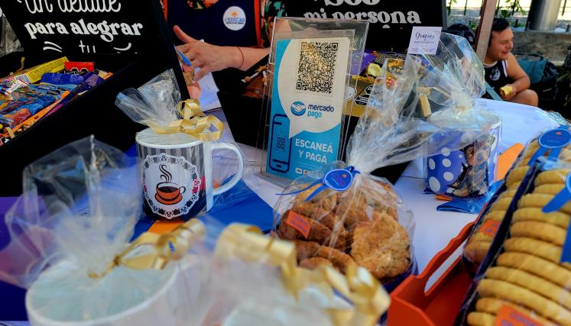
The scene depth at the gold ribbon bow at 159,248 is 17.8 in.
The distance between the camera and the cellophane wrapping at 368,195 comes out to 26.1 in.
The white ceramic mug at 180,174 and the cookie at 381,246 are 10.0 in apart.
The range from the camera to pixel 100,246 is 18.8 in.
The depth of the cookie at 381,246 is 24.0 in.
